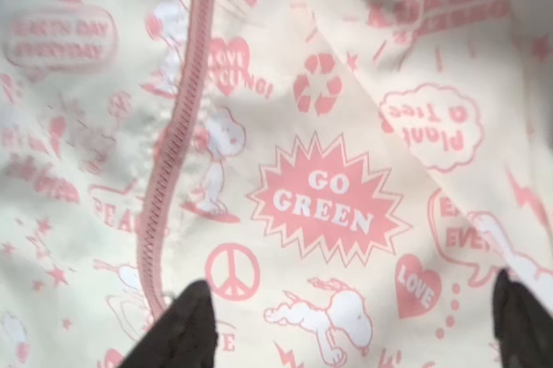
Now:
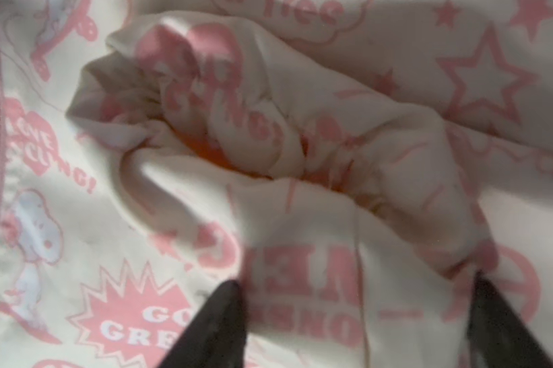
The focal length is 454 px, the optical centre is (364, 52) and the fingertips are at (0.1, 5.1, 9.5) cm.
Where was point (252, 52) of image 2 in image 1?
out of view
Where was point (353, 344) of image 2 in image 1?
[504, 14]
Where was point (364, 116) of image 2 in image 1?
out of view
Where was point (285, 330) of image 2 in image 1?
[461, 24]
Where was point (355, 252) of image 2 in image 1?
out of view
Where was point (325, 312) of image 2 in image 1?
[485, 4]
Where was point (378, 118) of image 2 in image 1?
out of view
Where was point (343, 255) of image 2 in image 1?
out of view
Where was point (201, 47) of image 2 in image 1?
out of view
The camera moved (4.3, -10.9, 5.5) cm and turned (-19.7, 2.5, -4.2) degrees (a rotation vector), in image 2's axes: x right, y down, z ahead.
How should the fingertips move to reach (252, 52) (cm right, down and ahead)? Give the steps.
Same point in image 1: out of view, so can't triangulate
Depth by eye ≈ 10.9 cm
Right of the camera = (x - centre x) · depth / focal length = (252 - 364) · 10.9 / 454 = -2.7 cm
Down from the camera = (y - centre y) · depth / focal length = (52 - 52) · 10.9 / 454 = 0.0 cm
Offset = (right, down, depth) - fingertips = (-2.7, 0.0, 10.9) - (0.1, 5.1, 9.5) = (-2.8, -5.1, 1.4) cm
Would closing now pinch that exact spot? no
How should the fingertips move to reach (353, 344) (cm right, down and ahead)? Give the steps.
Same point in image 1: (504, 14)
Lens distortion: small
Corrected for the turn = (504, 14) rotated by (19.7, -2.5, 4.2) degrees = (503, -142)
Parallax in y = -142 - 344 = -486 px
Pixels from centre = -142 - 52 = -194 px
Depth = (focal length · move down - pixels from centre · move ahead) / parallax = (454 · (-10.9) - (-194) · 5.5) / (-486) = (-4948.6 - (-1067)) / (-486) = -3881.6 / (-486) = 8.0 cm
Right of the camera ≈ -0.2 cm
Down from the camera ≈ 4.8 cm
Offset = (right, down, depth) - fingertips = (-0.2, 4.8, 8.0) - (0.1, 5.1, 9.5) = (-0.3, -0.3, -1.5) cm
Would closing now pinch that exact spot? yes
